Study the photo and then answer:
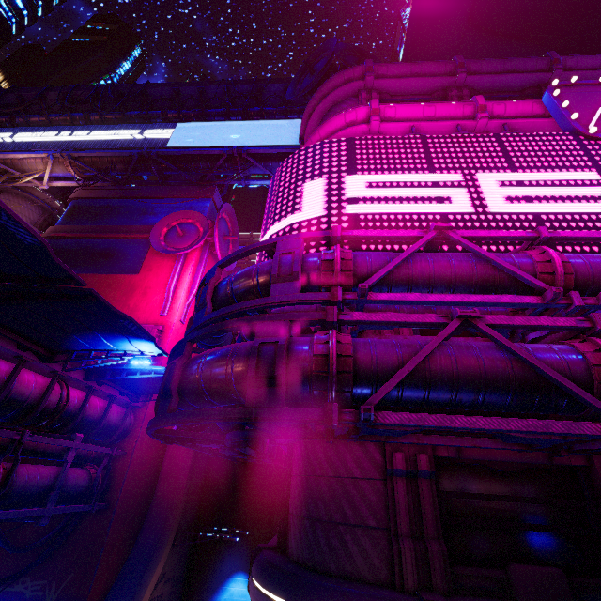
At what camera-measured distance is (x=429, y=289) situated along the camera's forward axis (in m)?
7.25

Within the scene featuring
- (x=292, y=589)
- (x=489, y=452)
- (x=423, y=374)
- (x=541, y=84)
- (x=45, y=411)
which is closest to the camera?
(x=423, y=374)

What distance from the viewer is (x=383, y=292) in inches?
290

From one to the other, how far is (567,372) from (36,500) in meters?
16.4

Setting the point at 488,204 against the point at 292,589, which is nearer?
the point at 292,589

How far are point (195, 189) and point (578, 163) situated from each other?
24895 mm

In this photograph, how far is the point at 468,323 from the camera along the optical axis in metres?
5.75

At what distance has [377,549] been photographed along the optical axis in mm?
6977

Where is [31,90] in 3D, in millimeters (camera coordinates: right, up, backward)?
(-26426, 20615, -29516)

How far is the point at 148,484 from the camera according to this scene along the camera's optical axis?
54.2 ft

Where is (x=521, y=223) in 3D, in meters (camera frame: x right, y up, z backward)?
(6.96, 2.41, -9.45)

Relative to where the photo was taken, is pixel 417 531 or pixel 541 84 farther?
pixel 541 84

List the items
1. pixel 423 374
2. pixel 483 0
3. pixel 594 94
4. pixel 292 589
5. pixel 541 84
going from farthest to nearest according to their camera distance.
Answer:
pixel 483 0, pixel 541 84, pixel 594 94, pixel 292 589, pixel 423 374

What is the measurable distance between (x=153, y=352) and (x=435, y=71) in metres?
20.7

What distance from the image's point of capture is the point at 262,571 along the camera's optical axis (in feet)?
25.6

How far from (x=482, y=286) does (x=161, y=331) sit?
17.2m

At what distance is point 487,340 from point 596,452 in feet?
10.1

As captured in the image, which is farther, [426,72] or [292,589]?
[426,72]

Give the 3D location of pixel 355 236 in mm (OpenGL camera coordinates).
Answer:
(1412, 1653, -7723)

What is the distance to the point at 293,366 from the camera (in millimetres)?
5836

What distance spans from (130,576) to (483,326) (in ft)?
55.8

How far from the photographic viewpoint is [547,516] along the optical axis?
285 inches

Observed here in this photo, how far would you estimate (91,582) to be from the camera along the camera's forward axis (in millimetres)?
12570
